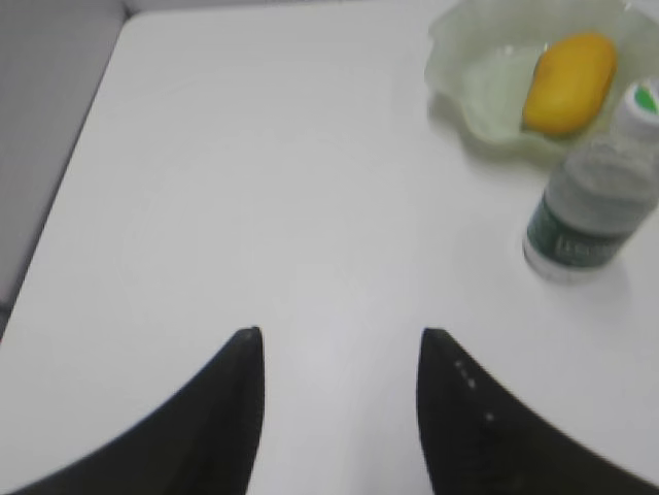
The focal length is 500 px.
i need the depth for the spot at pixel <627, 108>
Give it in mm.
249 millimeters
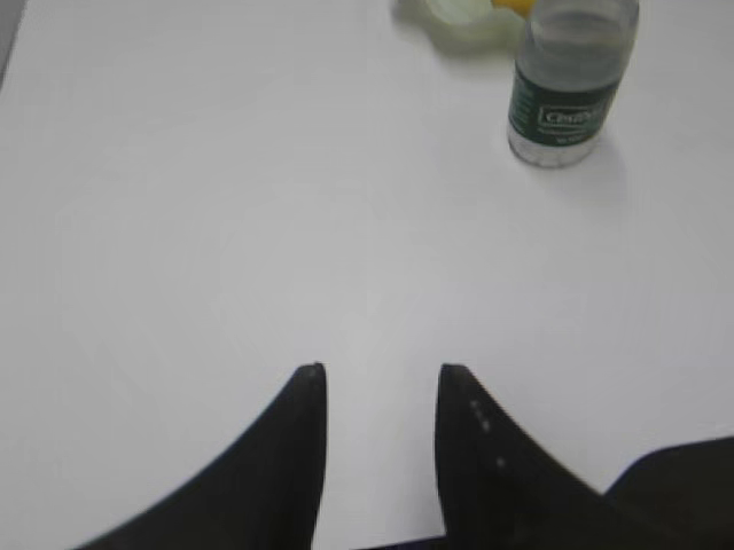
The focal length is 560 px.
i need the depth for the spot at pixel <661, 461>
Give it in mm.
294 millimeters
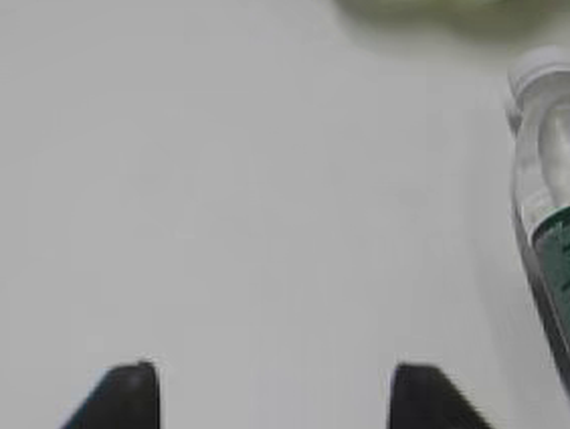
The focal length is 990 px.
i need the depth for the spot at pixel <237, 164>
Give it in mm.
452 millimeters
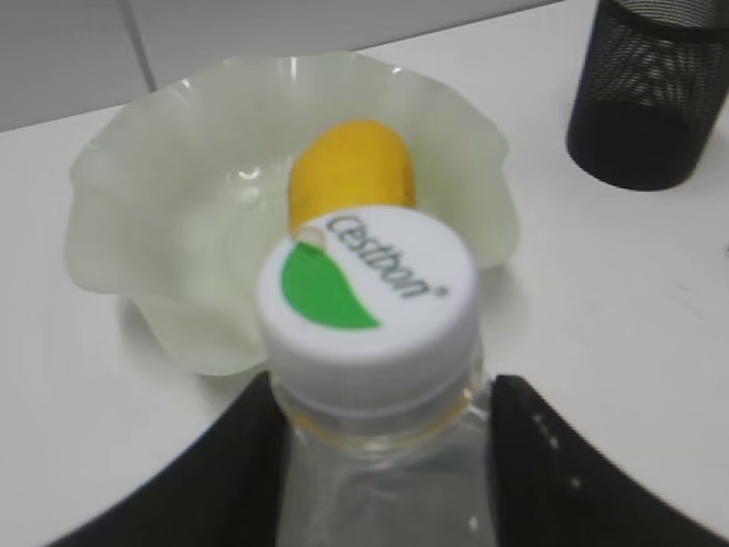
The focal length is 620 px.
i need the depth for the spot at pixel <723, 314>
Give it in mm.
297 millimeters
